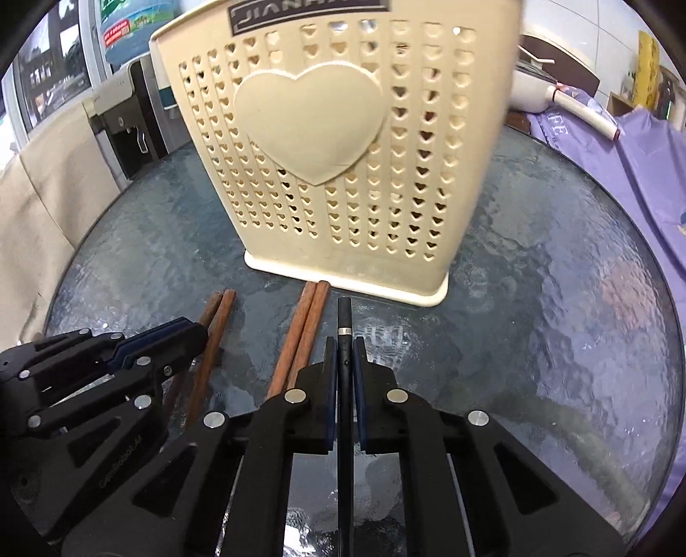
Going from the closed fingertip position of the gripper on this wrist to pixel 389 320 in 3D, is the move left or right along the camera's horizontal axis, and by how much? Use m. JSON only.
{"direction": "right", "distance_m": 0.025}

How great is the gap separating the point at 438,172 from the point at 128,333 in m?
0.216

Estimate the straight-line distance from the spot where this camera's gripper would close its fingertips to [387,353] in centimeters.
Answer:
2.2

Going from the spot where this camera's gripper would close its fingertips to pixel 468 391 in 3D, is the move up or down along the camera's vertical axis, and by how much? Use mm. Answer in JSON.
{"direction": "down", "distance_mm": 22}

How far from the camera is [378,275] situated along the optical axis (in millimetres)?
141

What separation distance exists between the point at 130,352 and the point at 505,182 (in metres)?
0.332

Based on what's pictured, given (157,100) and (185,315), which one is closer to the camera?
(185,315)

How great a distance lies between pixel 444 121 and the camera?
2.61 inches

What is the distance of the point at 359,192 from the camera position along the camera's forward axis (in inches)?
4.00

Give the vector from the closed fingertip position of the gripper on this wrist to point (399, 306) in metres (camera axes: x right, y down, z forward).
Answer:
(0.031, -0.020, 0.019)

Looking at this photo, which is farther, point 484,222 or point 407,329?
point 484,222

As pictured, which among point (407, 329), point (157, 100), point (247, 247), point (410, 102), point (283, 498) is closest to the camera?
point (283, 498)

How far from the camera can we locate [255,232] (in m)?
0.146

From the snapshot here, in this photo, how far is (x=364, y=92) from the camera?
0.217ft

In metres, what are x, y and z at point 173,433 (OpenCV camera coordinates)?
(-0.094, 0.087, 0.104)

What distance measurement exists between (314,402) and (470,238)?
16.0 centimetres

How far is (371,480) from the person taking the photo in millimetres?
91

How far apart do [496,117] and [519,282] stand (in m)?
0.128

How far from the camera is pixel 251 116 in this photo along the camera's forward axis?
83 millimetres

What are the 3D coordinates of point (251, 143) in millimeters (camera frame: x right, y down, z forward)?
(-38, -56, 95)

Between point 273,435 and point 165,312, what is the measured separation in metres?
0.143

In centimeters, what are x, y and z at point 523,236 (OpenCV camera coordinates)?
(14.8, -3.3, 17.8)

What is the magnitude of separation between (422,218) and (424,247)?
0.017 meters

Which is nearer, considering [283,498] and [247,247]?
[283,498]

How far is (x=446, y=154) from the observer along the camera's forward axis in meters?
0.076

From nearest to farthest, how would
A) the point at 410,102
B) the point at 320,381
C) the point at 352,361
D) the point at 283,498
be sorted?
1. the point at 283,498
2. the point at 410,102
3. the point at 320,381
4. the point at 352,361

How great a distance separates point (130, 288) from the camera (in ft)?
0.560
